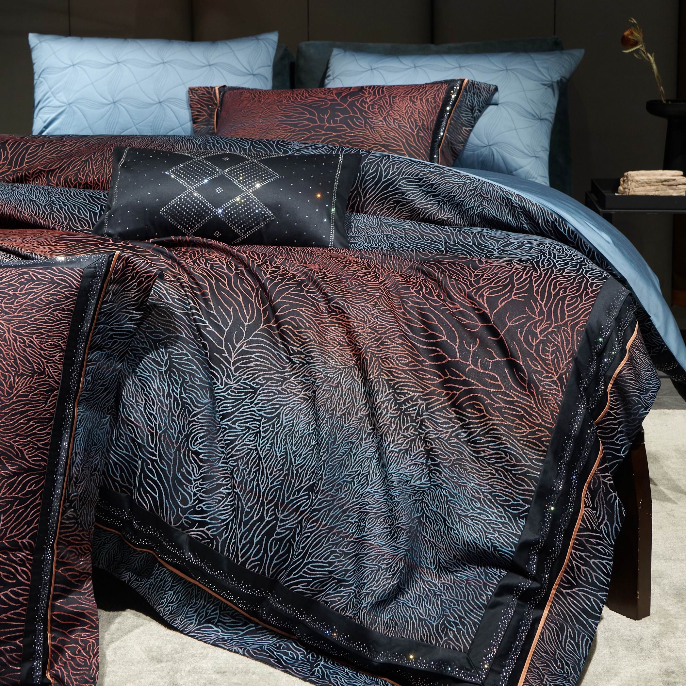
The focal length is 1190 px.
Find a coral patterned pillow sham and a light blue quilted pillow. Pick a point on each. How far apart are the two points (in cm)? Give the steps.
Coral patterned pillow sham: pixel (351, 116), depth ≈ 273.9 cm
Light blue quilted pillow: pixel (501, 120), depth ≈ 296.3 cm
Offset in the image plane ≈ 37.6 cm
Depth offset = 296.3 − 273.9 = 22.4 cm
Distance = √(offset in the image plane² + depth offset²) = √(37.6² + 22.4²) = 43.8 cm
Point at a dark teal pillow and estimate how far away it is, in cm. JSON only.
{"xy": [561, 122], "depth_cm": 322.5}
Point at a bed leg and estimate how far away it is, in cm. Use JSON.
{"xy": [633, 538], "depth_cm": 196.3}
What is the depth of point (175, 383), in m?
1.902
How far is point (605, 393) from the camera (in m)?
1.874
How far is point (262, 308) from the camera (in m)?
1.930
